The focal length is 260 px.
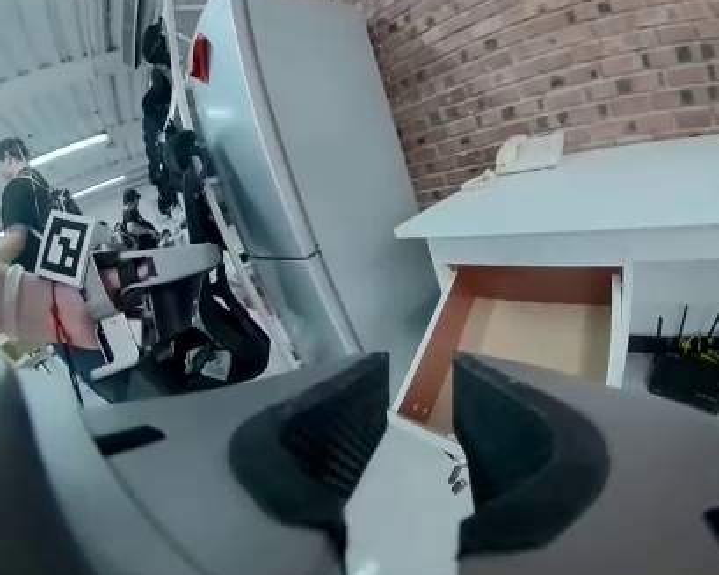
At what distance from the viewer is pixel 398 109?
35.25 inches

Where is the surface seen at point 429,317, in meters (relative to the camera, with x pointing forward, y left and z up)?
(1.117, -0.293, -0.133)

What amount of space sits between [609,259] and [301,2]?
104.0cm

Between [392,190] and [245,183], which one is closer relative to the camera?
[245,183]

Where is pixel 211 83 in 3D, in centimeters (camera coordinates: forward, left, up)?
(65.4, 50.1, 59.3)

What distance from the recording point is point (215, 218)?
1004 mm

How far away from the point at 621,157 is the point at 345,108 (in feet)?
2.614

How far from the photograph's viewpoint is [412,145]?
941mm

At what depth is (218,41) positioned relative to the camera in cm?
52.9

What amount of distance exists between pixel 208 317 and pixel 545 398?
87.3cm

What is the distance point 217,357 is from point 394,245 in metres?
0.678

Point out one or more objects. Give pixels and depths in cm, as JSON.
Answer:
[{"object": "open drawer", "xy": [537, 326], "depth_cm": 41.7}]

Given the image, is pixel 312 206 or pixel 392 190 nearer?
pixel 312 206

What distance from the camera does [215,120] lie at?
743 millimetres

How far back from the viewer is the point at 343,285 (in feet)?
2.653

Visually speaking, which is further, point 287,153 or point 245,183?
point 245,183

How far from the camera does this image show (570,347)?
357mm

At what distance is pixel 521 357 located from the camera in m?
0.414
